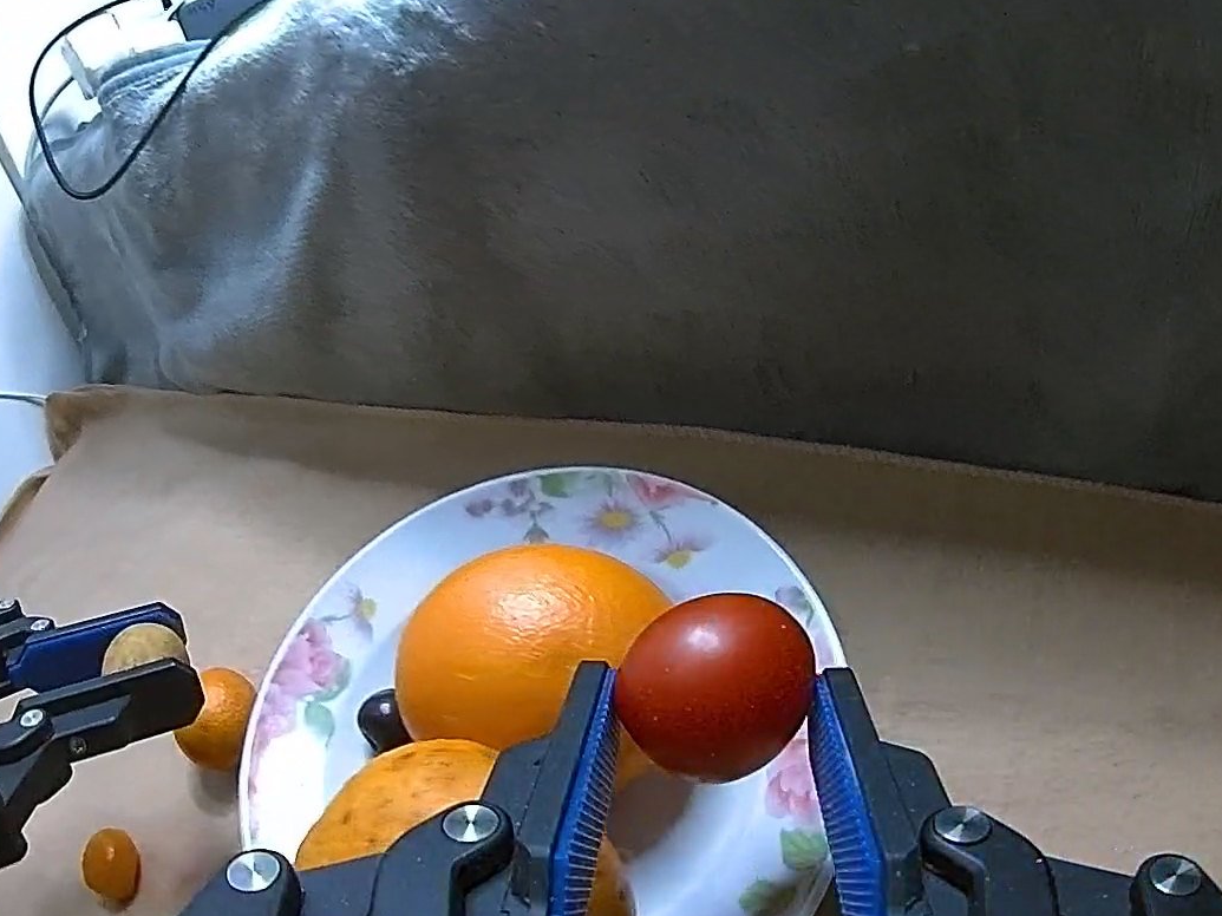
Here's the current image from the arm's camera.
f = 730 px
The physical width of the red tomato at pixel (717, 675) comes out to 0.032 m.
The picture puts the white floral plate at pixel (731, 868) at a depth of 0.155 m.
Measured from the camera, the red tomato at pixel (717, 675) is 0.106 m away.
